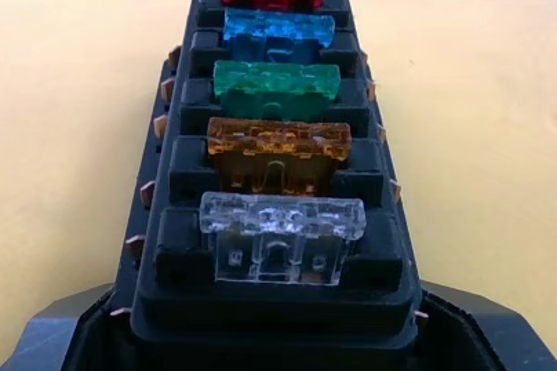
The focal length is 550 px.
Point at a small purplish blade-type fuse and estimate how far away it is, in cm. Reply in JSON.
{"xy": [265, 237], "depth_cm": 7.3}
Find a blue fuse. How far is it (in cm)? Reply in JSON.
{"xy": [258, 36], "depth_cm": 11.3}
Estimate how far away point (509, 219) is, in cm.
12.4
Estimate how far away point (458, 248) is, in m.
0.12
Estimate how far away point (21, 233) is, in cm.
11.8
